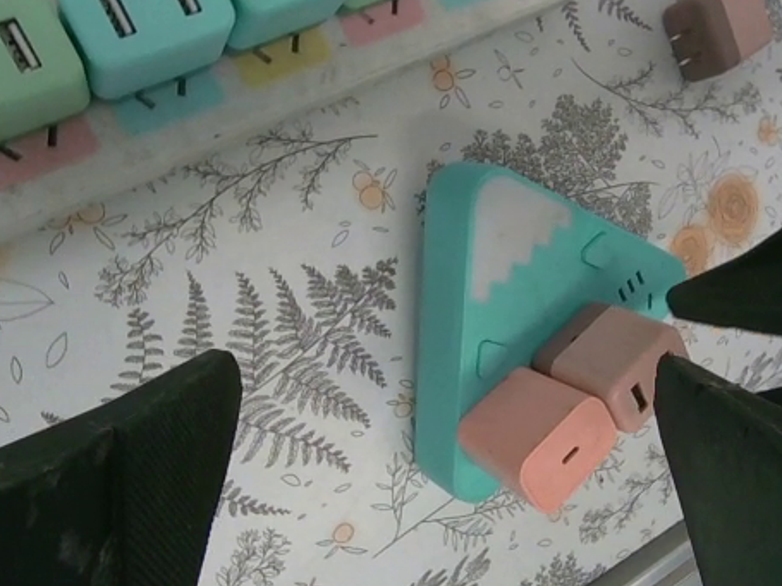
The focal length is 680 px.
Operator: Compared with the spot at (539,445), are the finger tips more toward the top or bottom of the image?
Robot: Top
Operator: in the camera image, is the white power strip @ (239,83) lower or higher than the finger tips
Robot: Higher
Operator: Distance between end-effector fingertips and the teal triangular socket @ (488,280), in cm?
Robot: About 10.7 cm
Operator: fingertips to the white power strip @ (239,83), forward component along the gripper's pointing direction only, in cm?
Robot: About 11.4 cm
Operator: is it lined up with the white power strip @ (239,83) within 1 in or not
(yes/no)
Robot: No
